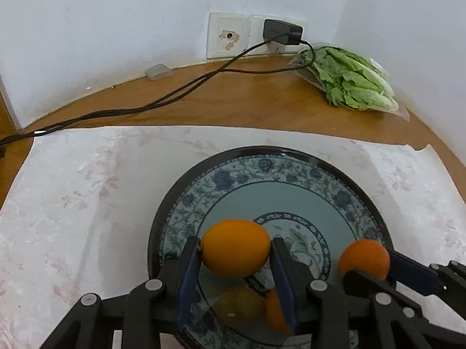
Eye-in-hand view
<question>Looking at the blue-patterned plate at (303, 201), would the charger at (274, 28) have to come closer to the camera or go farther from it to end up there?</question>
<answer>Closer</answer>
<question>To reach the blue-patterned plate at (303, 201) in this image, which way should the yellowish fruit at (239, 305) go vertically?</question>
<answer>Up</answer>
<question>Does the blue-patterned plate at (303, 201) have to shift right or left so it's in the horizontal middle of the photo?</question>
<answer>Left</answer>
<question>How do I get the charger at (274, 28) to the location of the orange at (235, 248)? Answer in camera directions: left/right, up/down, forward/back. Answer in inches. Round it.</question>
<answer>Left by 3 inches / down by 13 inches / back by 9 inches</answer>
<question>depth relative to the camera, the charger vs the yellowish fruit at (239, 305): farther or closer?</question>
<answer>Farther</answer>
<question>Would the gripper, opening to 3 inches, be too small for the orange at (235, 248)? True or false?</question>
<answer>False</answer>
